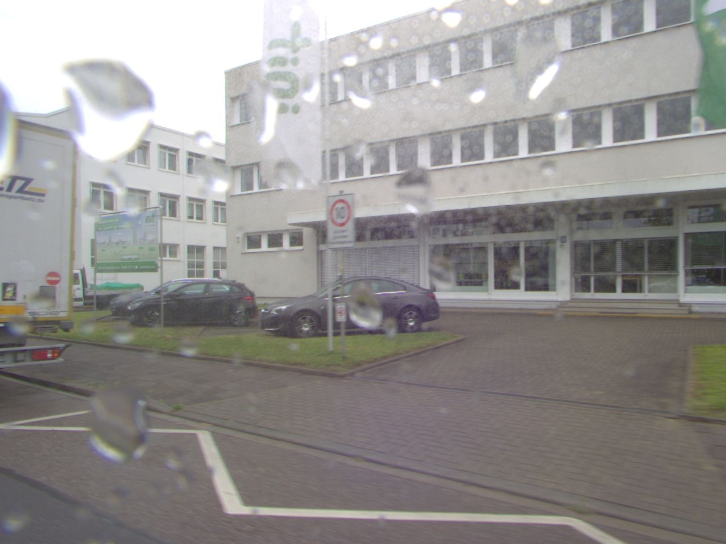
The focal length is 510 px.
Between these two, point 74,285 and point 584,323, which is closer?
point 74,285

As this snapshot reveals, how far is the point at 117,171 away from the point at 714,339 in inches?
1498

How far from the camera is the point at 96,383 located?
8162 mm

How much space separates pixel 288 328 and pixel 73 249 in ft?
17.2

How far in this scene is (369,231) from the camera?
23902mm

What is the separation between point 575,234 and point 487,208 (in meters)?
3.74

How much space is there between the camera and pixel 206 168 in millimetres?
44458

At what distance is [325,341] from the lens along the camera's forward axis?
11231 millimetres

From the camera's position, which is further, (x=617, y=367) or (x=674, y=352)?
(x=674, y=352)

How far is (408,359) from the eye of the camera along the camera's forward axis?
30.9 feet

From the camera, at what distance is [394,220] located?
21900 millimetres

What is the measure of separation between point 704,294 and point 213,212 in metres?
37.8

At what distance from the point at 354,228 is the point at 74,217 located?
4269 mm

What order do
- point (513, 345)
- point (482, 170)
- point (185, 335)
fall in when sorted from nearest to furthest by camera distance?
1. point (513, 345)
2. point (185, 335)
3. point (482, 170)

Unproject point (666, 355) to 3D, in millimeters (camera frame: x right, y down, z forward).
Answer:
(5666, 1497, 9072)

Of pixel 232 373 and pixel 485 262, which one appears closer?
pixel 232 373

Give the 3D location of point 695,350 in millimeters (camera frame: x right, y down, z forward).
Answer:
(6311, 1430, 9172)

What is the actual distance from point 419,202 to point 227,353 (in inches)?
470

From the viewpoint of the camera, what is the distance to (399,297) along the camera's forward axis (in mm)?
13316

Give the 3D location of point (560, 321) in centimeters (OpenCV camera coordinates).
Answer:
(607, 146, 1523)

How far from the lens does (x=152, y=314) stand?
16611mm

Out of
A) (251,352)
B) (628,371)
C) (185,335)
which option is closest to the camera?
(628,371)

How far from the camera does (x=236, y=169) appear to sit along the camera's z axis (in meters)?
29.0
